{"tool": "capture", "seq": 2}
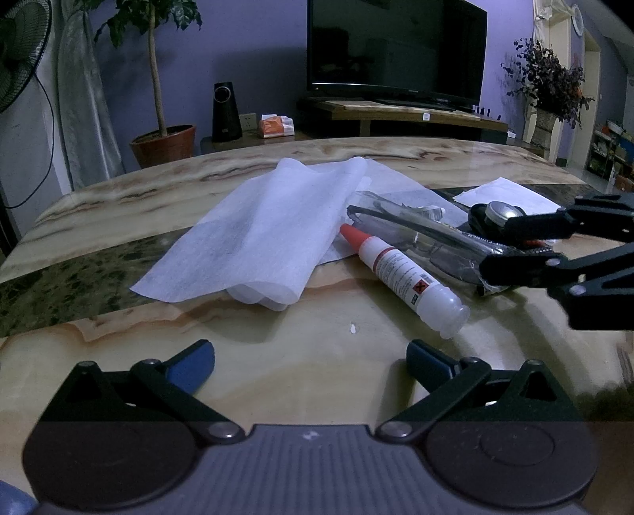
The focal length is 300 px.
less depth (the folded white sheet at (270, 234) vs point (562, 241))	The folded white sheet at (270, 234)
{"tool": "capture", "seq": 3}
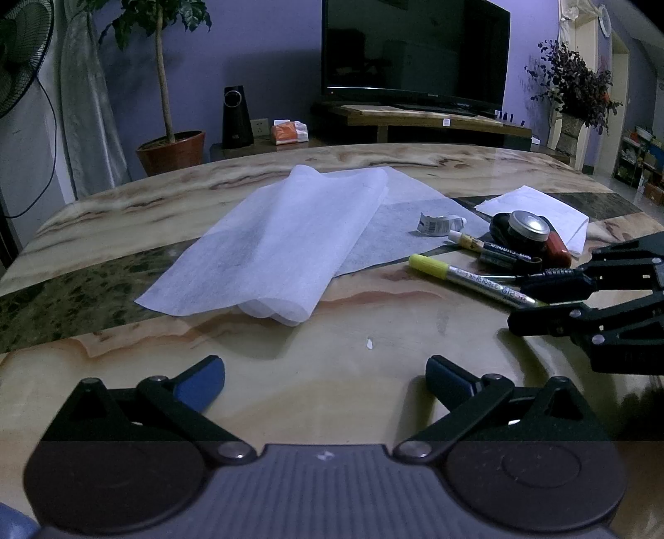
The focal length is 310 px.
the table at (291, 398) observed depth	15 cm
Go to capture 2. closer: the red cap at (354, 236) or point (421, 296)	Point (421, 296)
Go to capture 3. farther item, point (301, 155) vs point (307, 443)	Point (301, 155)
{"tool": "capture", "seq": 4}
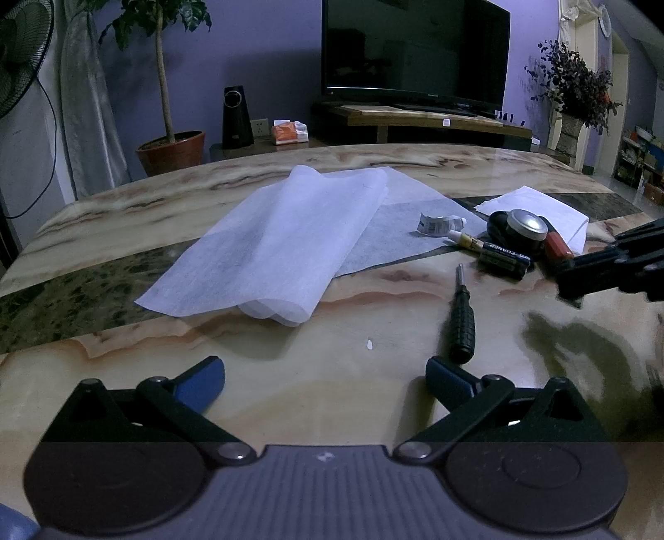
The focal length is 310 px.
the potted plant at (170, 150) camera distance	80 cm
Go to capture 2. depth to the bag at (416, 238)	21 cm
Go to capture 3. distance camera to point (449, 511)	4 cm
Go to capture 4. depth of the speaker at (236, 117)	100 cm
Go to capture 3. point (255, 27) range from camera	97 cm
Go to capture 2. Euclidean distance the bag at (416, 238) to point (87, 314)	26 cm
